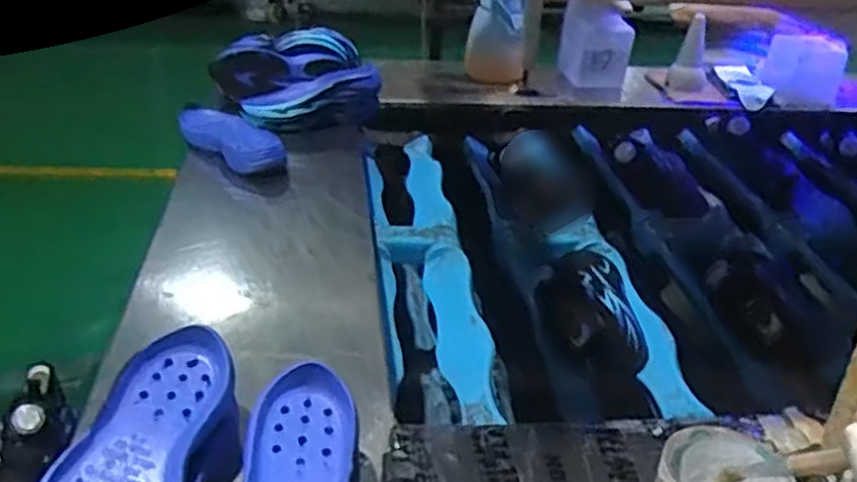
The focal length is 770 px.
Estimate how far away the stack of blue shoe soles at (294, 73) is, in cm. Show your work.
Edge pixels: (219, 88), (377, 70)
Physical span ≈ 24.5 cm
Span in the image = √((377 − 219)² + (88 − 70)²) = 159 px
Depth = focal length × physical span ÷ span in the image = 770 × 24.5 ÷ 159 = 118.6 cm
